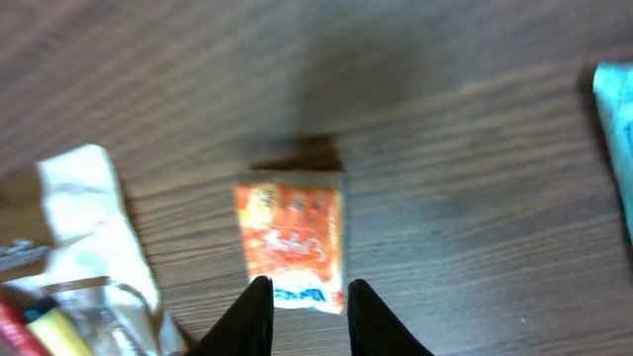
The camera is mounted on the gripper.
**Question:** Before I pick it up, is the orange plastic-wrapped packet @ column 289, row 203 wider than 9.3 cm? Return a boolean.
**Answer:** false

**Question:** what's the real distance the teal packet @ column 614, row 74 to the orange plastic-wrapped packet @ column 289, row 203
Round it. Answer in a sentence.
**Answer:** Taking depth into account, the teal packet @ column 614, row 74 and the orange plastic-wrapped packet @ column 289, row 203 are 14 cm apart.

